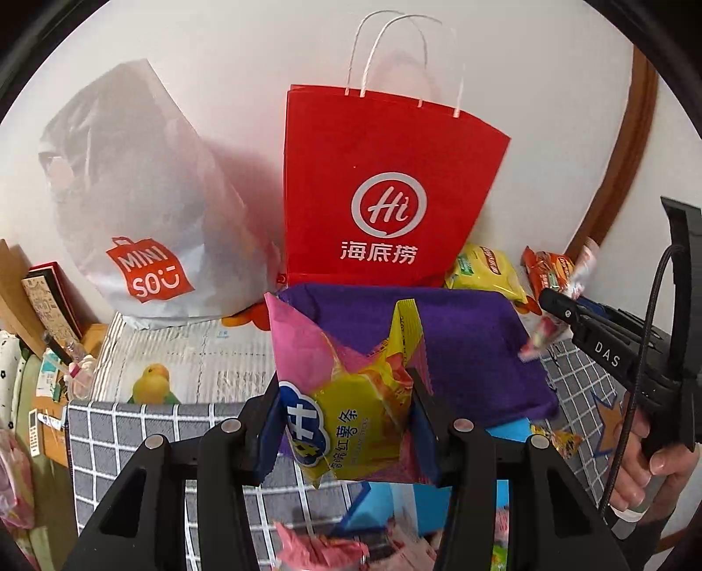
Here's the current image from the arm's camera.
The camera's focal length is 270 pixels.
distance camera the point at (365, 493)
Measure in cm. Round it. -> 22
What depth does the camera see the point at (127, 387) at in cm? Round it. -> 24
Between the point at (547, 186) and the point at (240, 261), which is nearer the lens? -> point at (240, 261)
